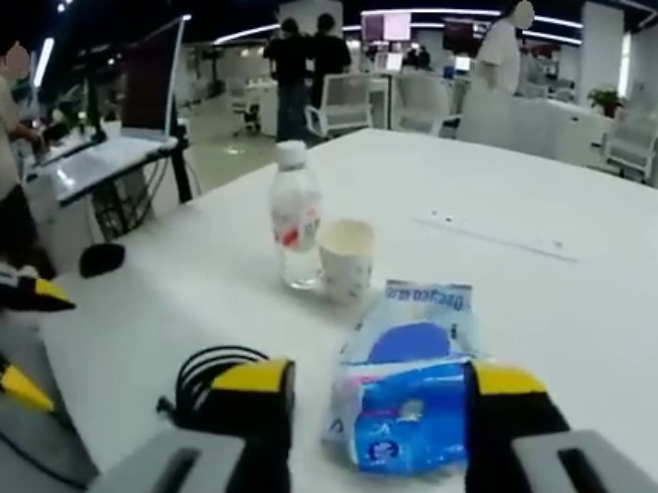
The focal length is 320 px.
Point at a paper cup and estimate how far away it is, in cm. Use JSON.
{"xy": [347, 241], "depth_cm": 34.9}
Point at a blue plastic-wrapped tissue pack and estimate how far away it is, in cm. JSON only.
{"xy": [398, 393], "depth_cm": 20.9}
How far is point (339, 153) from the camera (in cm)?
91.4
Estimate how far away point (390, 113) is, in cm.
382.1
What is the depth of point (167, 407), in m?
0.21
